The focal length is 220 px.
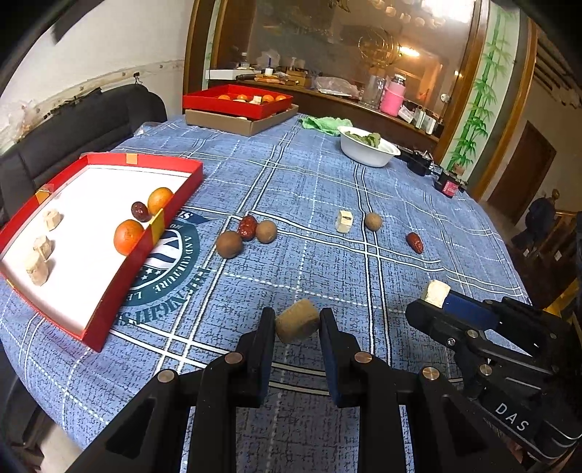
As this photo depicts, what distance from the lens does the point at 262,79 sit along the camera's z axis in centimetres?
79.1

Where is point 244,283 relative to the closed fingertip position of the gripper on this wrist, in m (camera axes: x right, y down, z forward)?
(-0.041, -0.013, 0.059)

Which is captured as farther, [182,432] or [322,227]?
[322,227]

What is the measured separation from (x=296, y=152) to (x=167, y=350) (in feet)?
1.282

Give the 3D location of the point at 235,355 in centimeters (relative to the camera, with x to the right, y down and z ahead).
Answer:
(-2.2, 3.8, 8.0)

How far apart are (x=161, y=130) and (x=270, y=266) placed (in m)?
0.473

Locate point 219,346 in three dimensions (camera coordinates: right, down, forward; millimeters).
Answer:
(-53, 64, 148)

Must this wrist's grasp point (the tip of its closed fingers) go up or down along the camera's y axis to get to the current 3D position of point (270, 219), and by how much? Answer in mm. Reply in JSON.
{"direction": "up", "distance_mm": 78}

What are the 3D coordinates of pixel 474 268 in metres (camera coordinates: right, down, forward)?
(0.292, 0.016, 0.274)

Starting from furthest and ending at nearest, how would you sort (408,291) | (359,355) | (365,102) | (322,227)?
(365,102) > (322,227) > (408,291) > (359,355)

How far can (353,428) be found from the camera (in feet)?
0.389

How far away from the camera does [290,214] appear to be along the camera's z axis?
0.869 feet

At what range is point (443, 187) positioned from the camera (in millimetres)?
446

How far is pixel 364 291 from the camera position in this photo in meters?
0.208

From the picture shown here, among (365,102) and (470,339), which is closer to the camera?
(470,339)

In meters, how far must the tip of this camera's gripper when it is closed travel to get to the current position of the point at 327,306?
0.065

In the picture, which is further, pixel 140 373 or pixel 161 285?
pixel 161 285

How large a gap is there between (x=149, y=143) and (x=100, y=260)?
1.082ft

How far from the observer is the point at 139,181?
256 mm

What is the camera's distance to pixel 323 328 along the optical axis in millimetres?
103

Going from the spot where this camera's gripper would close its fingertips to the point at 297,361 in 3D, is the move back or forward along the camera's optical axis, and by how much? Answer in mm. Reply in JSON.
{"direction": "forward", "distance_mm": 20}

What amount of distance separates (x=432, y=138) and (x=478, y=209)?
439 mm

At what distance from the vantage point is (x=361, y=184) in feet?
1.179

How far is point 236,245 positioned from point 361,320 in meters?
0.128

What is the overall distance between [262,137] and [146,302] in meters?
0.410

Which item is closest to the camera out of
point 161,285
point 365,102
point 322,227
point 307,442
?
point 307,442

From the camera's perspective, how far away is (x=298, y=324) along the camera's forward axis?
10.8 cm
